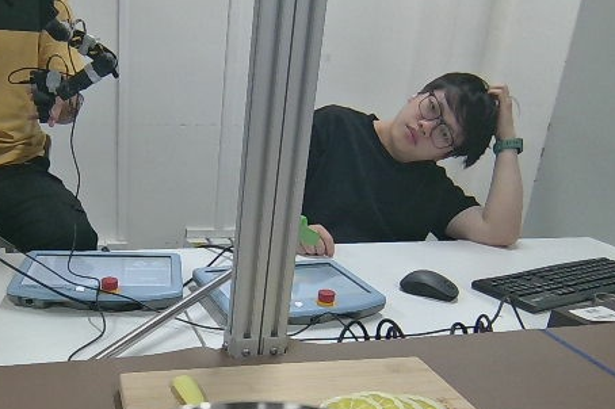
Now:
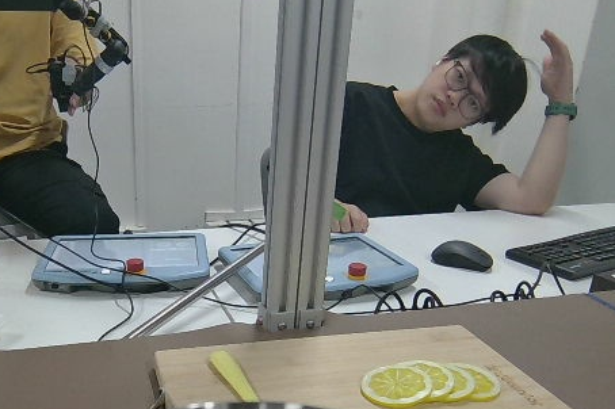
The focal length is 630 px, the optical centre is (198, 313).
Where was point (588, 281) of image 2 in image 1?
[546, 315]
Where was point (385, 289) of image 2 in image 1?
[352, 316]
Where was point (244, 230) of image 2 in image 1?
[220, 252]
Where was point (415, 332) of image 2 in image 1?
[373, 362]
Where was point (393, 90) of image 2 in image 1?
[373, 119]
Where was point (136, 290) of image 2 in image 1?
[109, 308]
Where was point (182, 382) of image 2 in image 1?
[145, 405]
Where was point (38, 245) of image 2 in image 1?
[14, 260]
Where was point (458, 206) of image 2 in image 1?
[429, 235]
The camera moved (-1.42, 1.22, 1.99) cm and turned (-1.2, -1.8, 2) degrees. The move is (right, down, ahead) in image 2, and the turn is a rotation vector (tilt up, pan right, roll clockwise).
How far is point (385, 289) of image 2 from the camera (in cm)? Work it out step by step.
Match in image 1: (352, 316)
Lens distortion: small
Without the rotation = (352, 316) rotated by (1.2, 1.8, -2) degrees = (373, 297)
Parallax in x = 373 − 385 = -12 px
Pixels from centre = 373 − 198 = 175 px
Depth = (focal length × move right − pixels from centre × move ahead) ÷ parallax = (630 × (-1.42) − 175 × 1.99) ÷ (-12) = (-894.6 − 348.25) ÷ (-12) = -1242.85 ÷ (-12) = 103.6 cm
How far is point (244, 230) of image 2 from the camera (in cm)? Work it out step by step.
Match in image 1: (220, 252)
Lens distortion: small
Without the rotation = (220, 252) rotated by (1.2, 1.8, -2) degrees = (238, 237)
Parallax in y = 237 − 230 = 7 px, too small to triangulate
Depth by eye ≈ 132.6 cm
